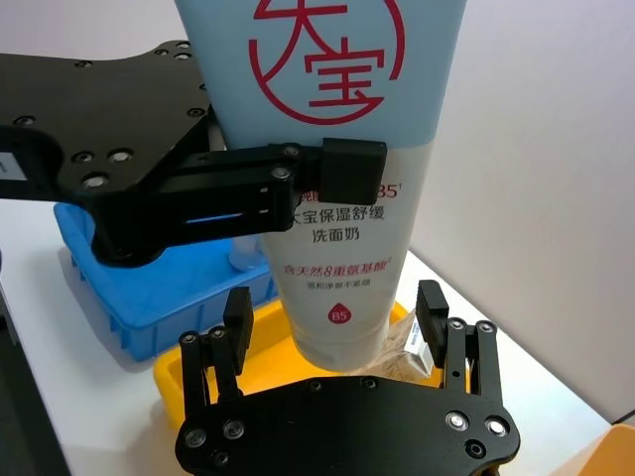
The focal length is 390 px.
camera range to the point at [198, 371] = 13.7 cm
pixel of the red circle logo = [343, 83]
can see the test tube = 0
